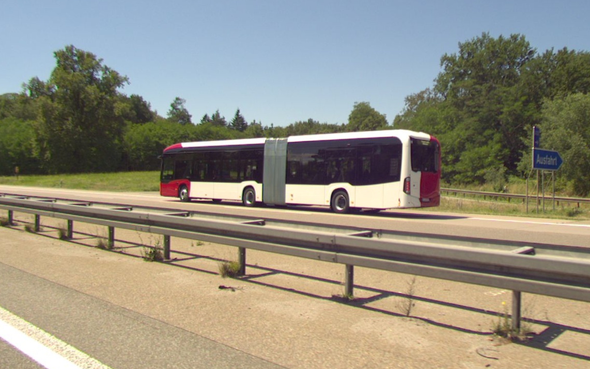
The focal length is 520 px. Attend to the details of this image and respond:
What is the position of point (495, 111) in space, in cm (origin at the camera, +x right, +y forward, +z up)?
(2932, 7241, 1028)

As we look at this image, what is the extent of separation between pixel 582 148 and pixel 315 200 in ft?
100

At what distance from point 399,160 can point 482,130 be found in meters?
59.0

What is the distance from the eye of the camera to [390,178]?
2059cm

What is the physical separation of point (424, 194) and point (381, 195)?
2.01 m

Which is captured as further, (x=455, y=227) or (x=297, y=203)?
(x=297, y=203)

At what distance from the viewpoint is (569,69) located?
68.0 m

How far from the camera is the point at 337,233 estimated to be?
13.5m

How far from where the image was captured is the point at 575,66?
65.6m

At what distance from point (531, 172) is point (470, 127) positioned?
5073 cm

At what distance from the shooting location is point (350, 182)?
2147 cm

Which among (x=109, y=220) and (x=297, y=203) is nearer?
(x=109, y=220)

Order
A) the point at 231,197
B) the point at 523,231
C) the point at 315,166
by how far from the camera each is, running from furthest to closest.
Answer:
the point at 231,197 > the point at 315,166 > the point at 523,231

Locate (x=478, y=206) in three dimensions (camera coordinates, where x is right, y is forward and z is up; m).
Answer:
(7.02, 19.10, -0.84)

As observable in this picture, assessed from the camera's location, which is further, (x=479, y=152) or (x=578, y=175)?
(x=578, y=175)

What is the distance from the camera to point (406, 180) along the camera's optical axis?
21.5 metres

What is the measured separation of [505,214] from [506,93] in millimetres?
57000

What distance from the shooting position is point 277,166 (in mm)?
25648

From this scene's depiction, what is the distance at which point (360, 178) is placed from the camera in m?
20.9

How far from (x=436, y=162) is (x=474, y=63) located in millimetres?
62807

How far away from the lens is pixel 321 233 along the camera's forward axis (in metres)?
13.3

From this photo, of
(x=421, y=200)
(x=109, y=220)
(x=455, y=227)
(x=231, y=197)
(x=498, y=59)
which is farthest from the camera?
(x=498, y=59)

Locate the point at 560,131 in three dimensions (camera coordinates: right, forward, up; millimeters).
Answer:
(23386, 42944, 4518)
